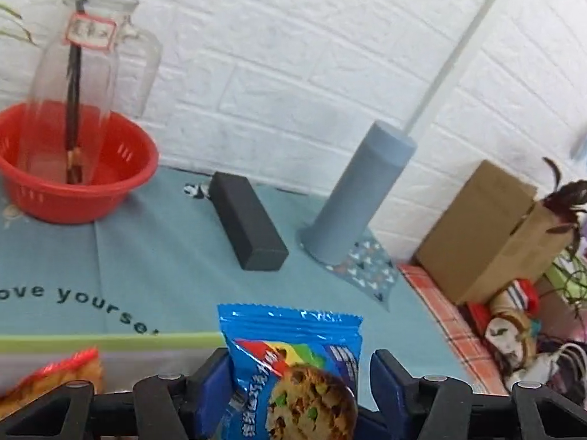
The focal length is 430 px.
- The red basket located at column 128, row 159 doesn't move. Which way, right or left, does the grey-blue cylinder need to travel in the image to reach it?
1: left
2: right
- 1: left
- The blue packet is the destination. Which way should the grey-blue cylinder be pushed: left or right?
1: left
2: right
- 1: left
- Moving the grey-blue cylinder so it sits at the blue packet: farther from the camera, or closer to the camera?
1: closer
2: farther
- 1: closer
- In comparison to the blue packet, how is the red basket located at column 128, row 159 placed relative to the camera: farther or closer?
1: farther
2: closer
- 1: farther
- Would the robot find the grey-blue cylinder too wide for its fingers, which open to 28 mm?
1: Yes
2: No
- 1: Yes
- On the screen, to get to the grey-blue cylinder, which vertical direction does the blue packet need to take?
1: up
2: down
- 1: up
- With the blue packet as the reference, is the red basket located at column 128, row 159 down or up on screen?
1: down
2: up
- 2: up
